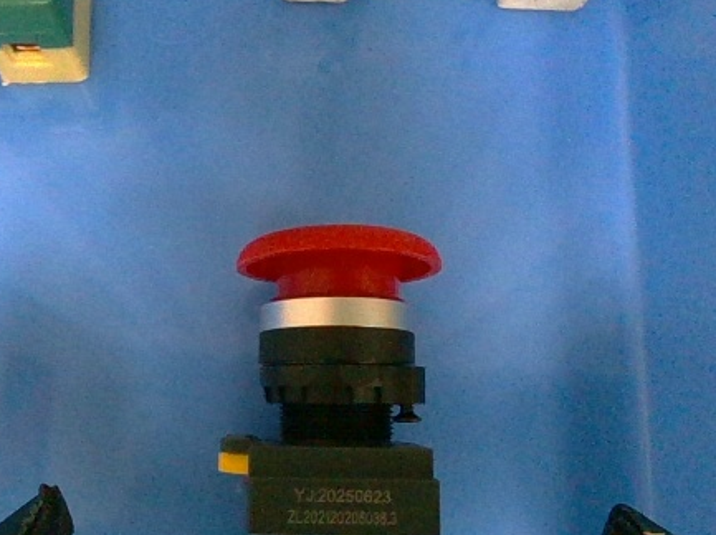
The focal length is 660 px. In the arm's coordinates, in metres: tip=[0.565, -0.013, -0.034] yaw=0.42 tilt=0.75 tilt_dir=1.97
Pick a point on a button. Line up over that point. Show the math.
Button: pixel (341, 451)
Going straight down, the gripper lands at: (320, 499)
Offset right in the picture ≈ 0.003 m
Offset up in the picture ≈ 0.007 m
Picture right, in the arm's axes = (cos(yaw), sin(yaw)) = (cos(0.42), sin(0.42)) = (0.913, 0.408)
Picture up, in the arm's axes = (-sin(yaw), cos(yaw)) = (-0.408, 0.913)
Move = offset right × picture right + offset up × picture up = 0.003 × (0.913, 0.408) + 0.007 × (-0.408, 0.913) = (0.000, 0.008) m
New position = tip + move = (0.565, -0.013) + (0.000, 0.008) = (0.565, -0.005) m
Distance to move = √(0.000² + 0.008²) = 0.008 m
Lined up to begin with (within 0.02 m)? 0.008 < 0.02, so yes
